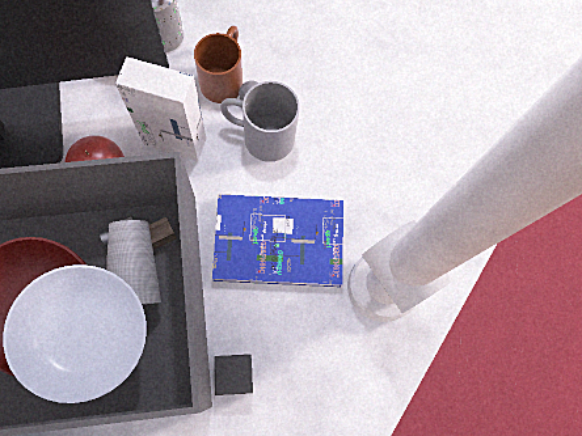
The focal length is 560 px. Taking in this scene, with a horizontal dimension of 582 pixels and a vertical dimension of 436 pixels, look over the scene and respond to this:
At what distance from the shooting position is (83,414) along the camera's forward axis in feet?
2.393

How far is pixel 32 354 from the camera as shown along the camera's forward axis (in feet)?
2.165

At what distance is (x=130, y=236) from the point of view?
0.725 m

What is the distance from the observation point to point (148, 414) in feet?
1.900

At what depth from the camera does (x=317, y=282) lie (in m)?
0.782

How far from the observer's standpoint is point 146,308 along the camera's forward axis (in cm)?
77.4

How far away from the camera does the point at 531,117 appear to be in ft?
1.022

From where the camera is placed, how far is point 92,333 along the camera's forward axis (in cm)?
69.1
